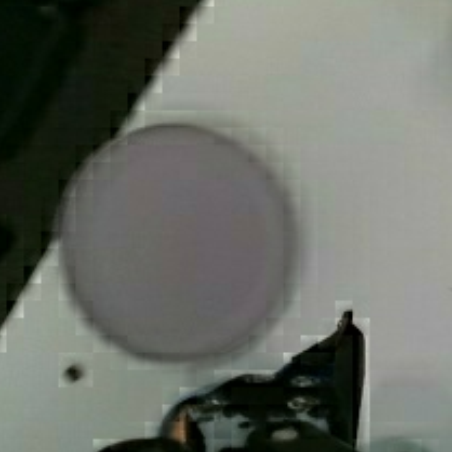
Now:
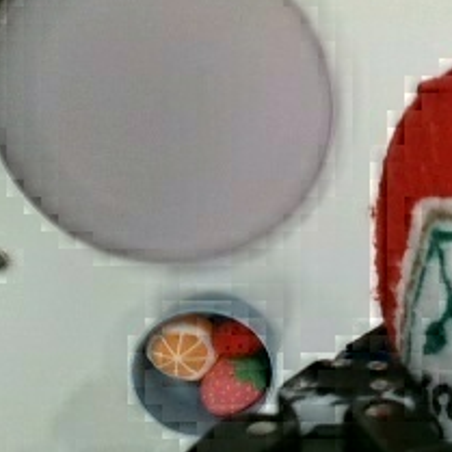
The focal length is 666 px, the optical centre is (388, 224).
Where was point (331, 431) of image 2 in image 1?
on the gripper
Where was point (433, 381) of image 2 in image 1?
moved
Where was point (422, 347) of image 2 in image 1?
moved
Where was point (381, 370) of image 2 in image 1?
on the gripper
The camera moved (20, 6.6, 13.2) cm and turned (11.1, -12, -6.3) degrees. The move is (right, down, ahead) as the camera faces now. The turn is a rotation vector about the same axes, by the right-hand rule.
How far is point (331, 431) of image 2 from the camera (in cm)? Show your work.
In image 1: it moves with the camera, so can't triangulate
Depth by eye ≈ 10.9 cm
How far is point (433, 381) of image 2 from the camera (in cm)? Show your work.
In image 1: it moved, so can't triangulate
Depth by eye ≈ 11.7 cm
